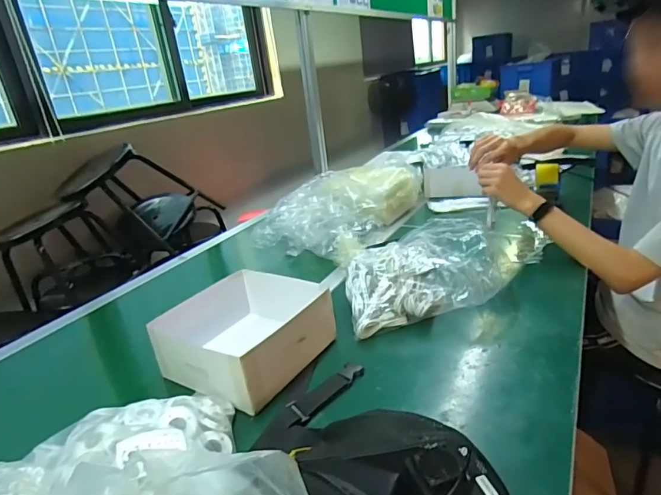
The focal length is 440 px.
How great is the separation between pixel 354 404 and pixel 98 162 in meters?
1.55

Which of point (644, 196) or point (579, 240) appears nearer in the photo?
point (579, 240)

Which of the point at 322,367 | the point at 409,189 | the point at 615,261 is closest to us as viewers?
the point at 322,367

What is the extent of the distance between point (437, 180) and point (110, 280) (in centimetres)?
140.4

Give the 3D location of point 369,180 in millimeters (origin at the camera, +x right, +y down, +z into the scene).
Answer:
(111, -188, 1247)

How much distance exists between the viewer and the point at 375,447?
46.4 centimetres

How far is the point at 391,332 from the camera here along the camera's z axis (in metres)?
0.76

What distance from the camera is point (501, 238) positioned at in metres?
1.04

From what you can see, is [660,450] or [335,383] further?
[660,450]

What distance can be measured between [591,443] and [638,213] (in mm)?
627

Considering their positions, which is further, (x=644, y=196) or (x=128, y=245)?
(x=128, y=245)

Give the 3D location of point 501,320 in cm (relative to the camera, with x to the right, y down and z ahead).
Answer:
(29.8, 12.6, 76.0)

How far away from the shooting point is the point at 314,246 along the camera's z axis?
1.12m

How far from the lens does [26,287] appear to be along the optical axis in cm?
169.6

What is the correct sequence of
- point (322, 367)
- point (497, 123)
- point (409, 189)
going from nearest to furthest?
point (322, 367), point (409, 189), point (497, 123)

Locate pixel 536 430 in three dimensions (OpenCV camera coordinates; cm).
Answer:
(24.6, 21.8, 51.9)

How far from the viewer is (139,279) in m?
1.15

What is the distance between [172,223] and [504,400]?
1.71 metres

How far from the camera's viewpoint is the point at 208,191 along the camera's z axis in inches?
100.23

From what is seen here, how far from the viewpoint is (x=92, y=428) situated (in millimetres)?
531

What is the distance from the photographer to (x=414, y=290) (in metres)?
0.77

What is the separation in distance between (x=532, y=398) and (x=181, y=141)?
2.25 m

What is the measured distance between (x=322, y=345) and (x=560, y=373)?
34.5 cm
